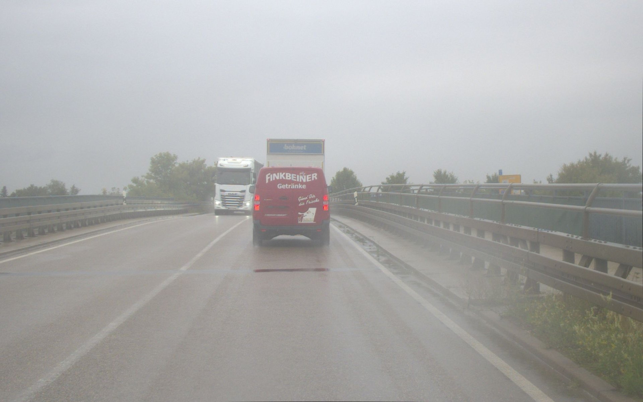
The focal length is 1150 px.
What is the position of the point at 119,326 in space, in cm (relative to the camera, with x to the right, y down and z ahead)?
(-209, 134, 1200)

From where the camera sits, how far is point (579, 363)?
9.12 m

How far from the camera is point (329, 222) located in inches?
1041

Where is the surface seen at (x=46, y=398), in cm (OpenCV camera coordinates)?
(-190, 139, 797)

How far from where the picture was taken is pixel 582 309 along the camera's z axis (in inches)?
462

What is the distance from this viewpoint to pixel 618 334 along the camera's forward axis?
8.53 metres

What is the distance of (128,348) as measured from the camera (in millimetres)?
10390

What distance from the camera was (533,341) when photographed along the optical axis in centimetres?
1062

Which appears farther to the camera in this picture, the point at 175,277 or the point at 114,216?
the point at 114,216

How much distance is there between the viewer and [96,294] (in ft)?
50.8

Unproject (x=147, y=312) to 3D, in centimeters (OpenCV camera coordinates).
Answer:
(-199, 132, 1330)

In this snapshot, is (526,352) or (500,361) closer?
(500,361)

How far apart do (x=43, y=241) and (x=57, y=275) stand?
9268 millimetres

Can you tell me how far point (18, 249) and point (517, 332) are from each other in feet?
51.0

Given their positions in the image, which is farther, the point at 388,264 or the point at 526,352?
the point at 388,264

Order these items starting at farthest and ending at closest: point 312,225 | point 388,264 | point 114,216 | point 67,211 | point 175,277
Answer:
1. point 114,216
2. point 67,211
3. point 312,225
4. point 388,264
5. point 175,277

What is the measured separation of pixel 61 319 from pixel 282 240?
13856mm

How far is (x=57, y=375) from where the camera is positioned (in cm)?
892

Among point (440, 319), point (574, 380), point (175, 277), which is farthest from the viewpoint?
point (175, 277)

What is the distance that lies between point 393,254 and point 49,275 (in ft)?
28.9

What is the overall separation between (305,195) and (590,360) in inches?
688

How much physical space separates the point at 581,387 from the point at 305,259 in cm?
1819

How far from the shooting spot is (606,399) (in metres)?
7.89
